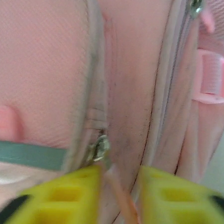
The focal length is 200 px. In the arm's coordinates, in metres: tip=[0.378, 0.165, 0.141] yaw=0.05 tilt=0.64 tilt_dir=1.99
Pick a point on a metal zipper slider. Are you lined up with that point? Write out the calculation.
Metal zipper slider: at (100, 148)
Going straight down, the gripper lands at: (126, 170)
Error right in the image ≈ -0.008 m
Error up in the image ≈ 0.012 m
Image right, in the arm's axes = (cos(yaw), sin(yaw)) = (cos(0.05), sin(0.05)) = (0.999, 0.050)
Image up, in the arm's axes = (-sin(yaw), cos(yaw)) = (-0.050, 0.999)
Move = error right × image right + error up × image up = -0.008 × (0.999, 0.050) + 0.012 × (-0.050, 0.999) = (-0.009, 0.012) m
Goal = tip + move = (0.378, 0.165) + (-0.009, 0.012) = (0.369, 0.177) m
Length of the move = √((-0.009)² + 0.012²) = 0.015 m
Lined up (within 0.02 m)? 0.015 < 0.02, so yes
